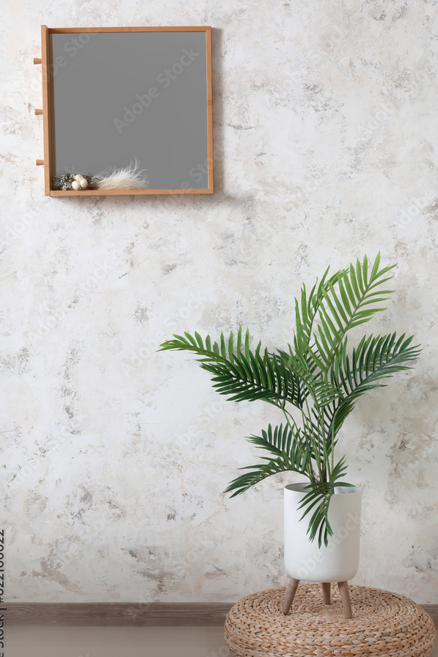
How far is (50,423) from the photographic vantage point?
2.12 meters

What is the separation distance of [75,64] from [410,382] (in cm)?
158

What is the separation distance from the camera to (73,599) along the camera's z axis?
2.11m

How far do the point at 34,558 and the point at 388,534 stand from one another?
48.6 inches

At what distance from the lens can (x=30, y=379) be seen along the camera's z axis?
83.4 inches

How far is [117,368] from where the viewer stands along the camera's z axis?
2103 millimetres

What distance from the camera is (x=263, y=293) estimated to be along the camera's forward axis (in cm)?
208

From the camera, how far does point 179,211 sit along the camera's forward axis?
209 cm

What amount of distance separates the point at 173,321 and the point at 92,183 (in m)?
0.54

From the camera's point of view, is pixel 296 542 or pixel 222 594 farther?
pixel 222 594

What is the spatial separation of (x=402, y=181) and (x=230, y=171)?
1.94 feet

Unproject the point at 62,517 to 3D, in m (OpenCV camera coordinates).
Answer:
(-0.55, 0.66, 2.11)

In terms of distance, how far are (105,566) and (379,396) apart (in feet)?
3.69

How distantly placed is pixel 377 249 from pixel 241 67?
2.55 ft

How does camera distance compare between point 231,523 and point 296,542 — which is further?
point 231,523

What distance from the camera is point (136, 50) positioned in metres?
2.05

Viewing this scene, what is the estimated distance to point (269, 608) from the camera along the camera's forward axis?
1.84m

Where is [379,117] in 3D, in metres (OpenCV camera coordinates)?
(0.55, -0.72, 2.06)

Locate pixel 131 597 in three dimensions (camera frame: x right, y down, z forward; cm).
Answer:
(-31, 94, 210)

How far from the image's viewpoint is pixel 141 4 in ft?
6.79
